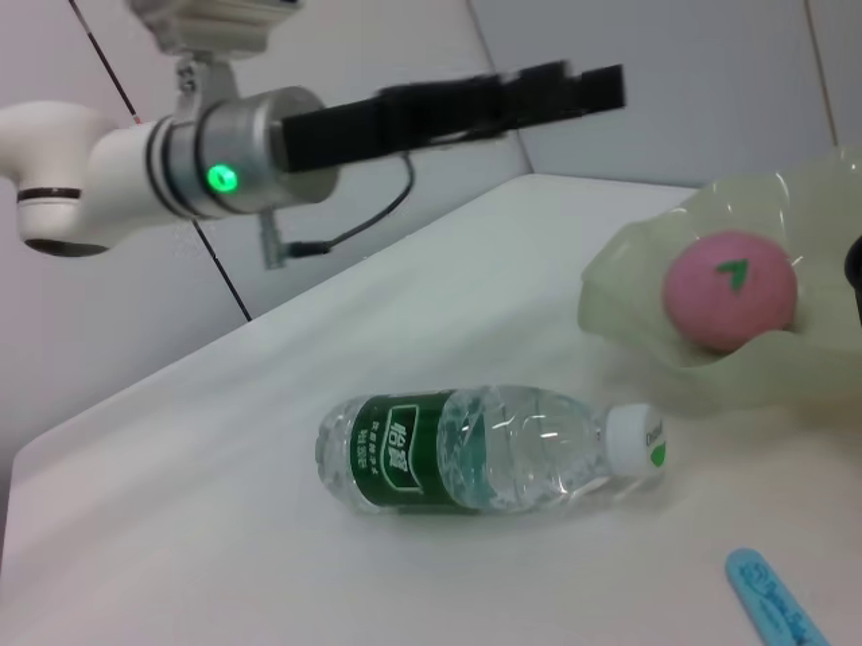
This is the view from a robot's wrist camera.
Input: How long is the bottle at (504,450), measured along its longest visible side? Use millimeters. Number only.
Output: 178
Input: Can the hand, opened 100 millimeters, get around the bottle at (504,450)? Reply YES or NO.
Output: YES
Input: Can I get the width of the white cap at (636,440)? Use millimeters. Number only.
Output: 27
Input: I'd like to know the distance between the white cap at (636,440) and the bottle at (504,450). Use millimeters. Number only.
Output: 62
